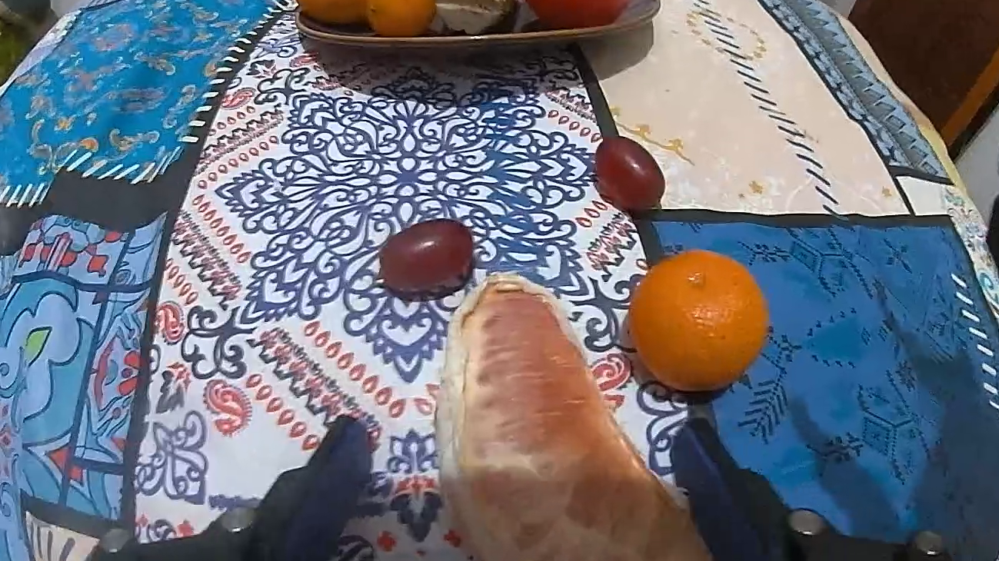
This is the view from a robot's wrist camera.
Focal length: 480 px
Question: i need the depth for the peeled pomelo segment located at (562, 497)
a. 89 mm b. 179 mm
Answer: a

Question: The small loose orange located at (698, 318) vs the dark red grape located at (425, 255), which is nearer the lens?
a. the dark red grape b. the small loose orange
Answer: b

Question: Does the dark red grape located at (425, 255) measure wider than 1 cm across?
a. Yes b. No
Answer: a

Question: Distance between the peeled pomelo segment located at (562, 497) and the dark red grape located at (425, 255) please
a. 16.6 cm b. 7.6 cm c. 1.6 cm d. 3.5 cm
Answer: b

